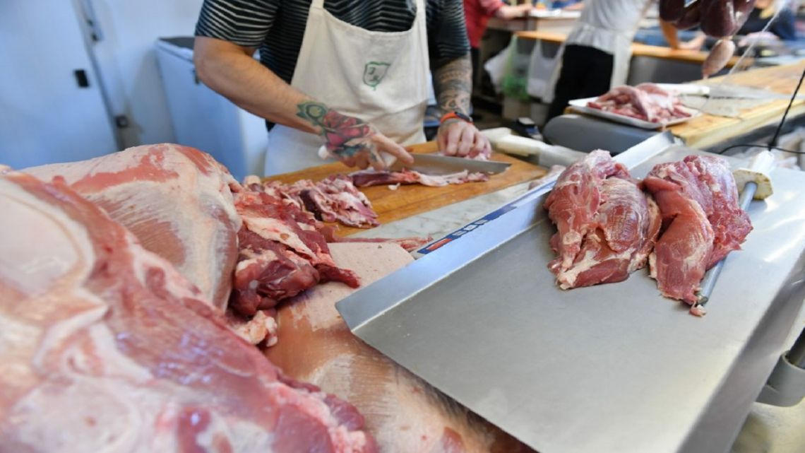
check: width of the butcher knife at pixel 448,165 < 2 inches? Write 1 for yes and 0 for no.
=> 1
Distance from the wooden cutting board at pixel 420,193 to the butcher knife at pixel 448,165?
=> About 4.4 inches, straight-line.
